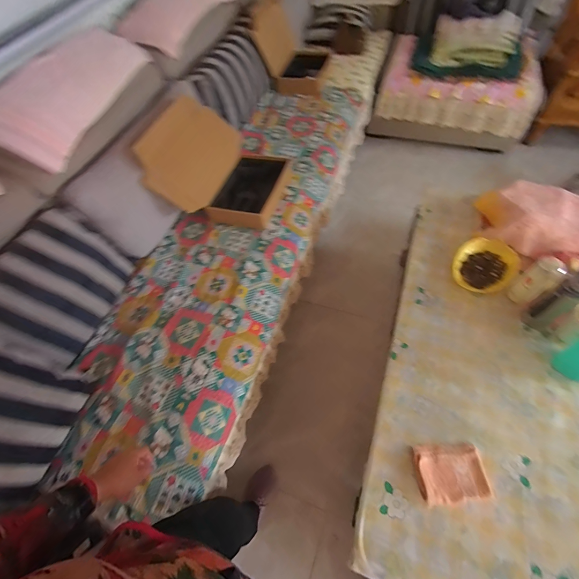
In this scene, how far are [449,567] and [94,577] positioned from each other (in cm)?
79.7

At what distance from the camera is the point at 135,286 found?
1.207 meters

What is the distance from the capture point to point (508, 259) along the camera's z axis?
3.377 ft

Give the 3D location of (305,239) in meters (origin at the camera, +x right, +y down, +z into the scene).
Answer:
(0.073, -0.222, 1.344)

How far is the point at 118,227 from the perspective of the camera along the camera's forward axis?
1.234 meters

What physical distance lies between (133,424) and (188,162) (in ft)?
3.506

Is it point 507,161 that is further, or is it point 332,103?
point 507,161

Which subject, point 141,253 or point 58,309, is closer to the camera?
point 58,309

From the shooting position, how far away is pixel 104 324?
1.120 metres

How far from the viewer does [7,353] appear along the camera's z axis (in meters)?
0.781

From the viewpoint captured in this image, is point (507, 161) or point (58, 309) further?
point (507, 161)

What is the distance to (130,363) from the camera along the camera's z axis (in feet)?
3.318

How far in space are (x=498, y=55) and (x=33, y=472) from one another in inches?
122.72

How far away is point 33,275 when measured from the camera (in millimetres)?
971

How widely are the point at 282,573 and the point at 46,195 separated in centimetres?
155.8

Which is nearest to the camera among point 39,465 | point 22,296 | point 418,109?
point 39,465

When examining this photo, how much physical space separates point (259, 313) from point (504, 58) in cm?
241.6

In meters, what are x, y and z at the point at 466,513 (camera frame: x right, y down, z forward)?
(0.416, 0.527, 0.713)

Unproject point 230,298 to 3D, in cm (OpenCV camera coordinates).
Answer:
(-21.9, 3.3, 112.8)

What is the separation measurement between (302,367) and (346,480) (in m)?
0.480

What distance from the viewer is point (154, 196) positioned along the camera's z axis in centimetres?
130.8

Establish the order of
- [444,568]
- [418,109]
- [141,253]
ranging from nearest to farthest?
[444,568], [141,253], [418,109]

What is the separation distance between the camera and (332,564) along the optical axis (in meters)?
1.037
